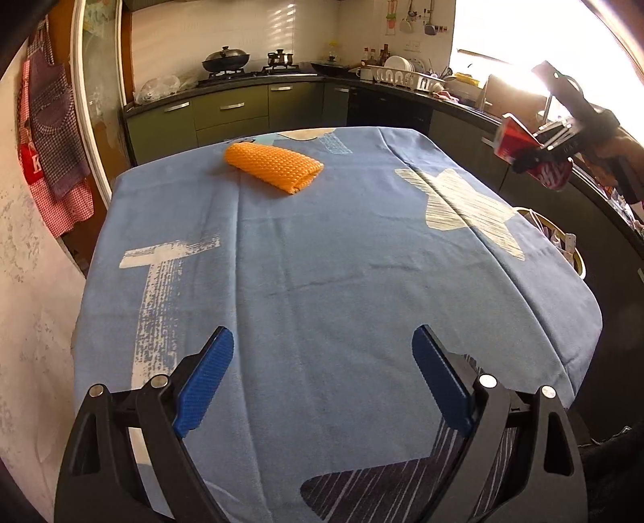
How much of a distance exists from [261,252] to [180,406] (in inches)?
6.44

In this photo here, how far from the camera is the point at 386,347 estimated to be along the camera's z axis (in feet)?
0.514

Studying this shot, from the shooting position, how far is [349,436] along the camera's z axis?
116 millimetres

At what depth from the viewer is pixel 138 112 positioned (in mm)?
867

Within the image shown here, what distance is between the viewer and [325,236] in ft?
0.762

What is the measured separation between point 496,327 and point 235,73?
1.797 metres

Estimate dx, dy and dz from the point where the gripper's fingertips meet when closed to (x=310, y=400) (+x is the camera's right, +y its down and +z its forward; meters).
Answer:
(-0.005, 0.044, 0.000)

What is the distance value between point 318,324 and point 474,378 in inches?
4.50

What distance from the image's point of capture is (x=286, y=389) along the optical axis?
0.135 metres

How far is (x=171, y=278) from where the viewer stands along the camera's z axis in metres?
0.189

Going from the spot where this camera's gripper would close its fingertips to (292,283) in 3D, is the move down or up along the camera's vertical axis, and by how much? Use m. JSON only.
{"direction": "up", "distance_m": 0.021}

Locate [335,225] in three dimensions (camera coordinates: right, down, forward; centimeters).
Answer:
(1.5, -4.0, 24.5)

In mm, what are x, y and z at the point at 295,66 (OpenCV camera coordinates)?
(-173, -1404, 1320)

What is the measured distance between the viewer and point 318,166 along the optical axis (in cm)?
29.7

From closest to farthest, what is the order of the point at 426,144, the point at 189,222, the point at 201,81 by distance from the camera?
the point at 189,222, the point at 426,144, the point at 201,81

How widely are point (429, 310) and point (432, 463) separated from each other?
115 millimetres

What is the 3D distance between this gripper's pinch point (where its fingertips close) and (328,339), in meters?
0.033

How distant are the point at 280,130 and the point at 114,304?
156.6 cm

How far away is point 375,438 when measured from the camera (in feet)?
0.374

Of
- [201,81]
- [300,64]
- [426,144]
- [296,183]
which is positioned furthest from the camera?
[300,64]

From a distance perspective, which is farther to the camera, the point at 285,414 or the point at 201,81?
the point at 201,81

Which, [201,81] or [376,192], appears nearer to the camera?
[376,192]

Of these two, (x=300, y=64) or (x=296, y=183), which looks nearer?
(x=296, y=183)

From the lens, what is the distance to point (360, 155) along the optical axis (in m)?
0.384

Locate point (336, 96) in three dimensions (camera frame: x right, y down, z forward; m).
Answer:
(0.105, -1.053, 1.283)

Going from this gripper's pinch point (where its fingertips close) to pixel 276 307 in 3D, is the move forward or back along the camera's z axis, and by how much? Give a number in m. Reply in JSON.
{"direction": "forward", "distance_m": 0.045}

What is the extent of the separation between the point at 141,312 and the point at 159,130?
1.389m
